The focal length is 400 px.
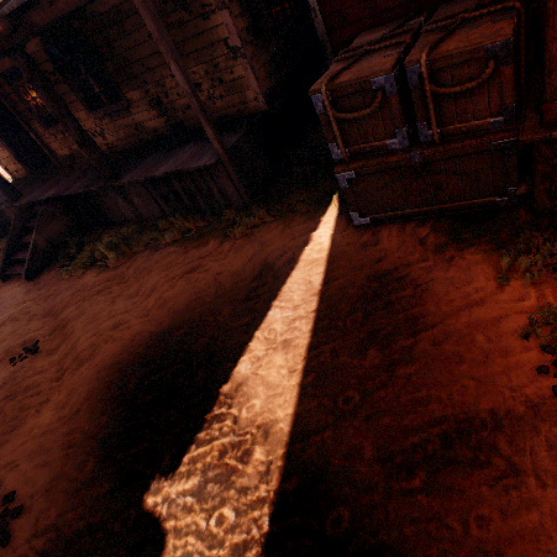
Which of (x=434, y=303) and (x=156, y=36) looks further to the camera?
(x=156, y=36)

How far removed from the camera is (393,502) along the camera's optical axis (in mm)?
2639

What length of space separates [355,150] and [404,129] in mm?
657

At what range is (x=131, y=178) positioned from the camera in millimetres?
8104

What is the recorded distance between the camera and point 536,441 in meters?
2.49

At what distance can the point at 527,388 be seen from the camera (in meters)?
2.79

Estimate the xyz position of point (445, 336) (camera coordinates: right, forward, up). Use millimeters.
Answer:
(1551, 3472, -540)

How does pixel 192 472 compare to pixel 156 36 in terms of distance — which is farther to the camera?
pixel 156 36

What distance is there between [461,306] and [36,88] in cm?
785

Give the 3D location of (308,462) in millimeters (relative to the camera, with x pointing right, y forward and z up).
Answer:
(257, 3164, -1522)

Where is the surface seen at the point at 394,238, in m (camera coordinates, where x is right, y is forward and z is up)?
(1.48, 4.88, 0.49)

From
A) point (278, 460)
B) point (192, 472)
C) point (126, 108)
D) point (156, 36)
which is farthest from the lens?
point (126, 108)

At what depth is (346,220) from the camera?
566 cm

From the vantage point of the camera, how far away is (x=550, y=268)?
3.50 meters

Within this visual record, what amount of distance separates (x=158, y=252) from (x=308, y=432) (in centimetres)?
512

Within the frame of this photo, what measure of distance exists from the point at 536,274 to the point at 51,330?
23.3 feet

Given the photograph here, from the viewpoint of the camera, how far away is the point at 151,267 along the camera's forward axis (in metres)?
7.23

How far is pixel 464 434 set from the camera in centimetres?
275

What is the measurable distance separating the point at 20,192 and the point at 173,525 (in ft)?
36.4

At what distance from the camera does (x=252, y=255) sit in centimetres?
605

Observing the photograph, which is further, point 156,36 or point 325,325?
point 156,36

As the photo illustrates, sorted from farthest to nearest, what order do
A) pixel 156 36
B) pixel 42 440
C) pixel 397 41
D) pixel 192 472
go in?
pixel 156 36 > pixel 42 440 > pixel 397 41 > pixel 192 472

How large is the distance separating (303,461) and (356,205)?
129 inches
